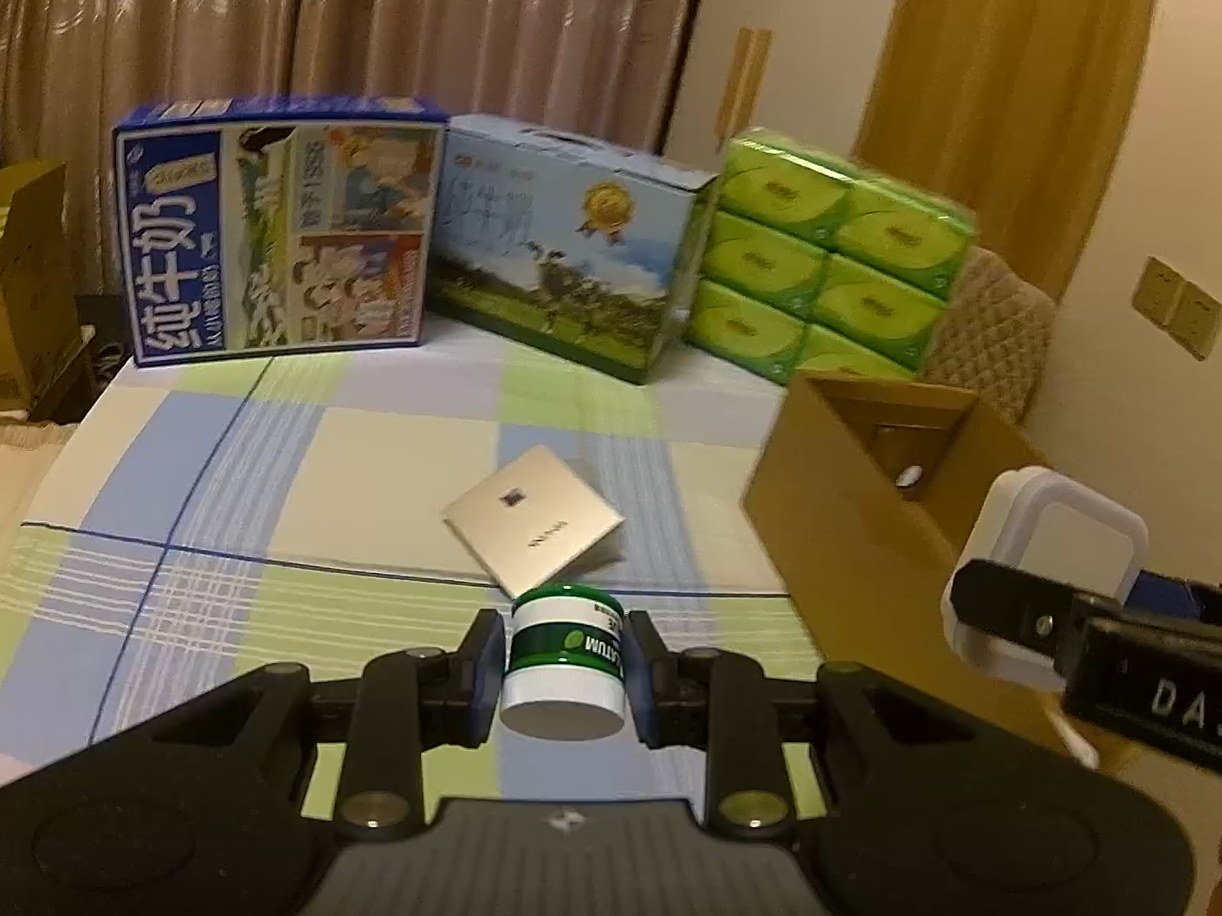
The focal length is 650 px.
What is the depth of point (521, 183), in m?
0.548
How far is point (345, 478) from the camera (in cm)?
44.5
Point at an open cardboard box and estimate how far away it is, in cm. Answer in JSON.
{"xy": [861, 508], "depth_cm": 35.6}
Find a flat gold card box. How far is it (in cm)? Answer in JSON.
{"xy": [533, 519], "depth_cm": 41.5}
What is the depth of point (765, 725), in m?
0.078
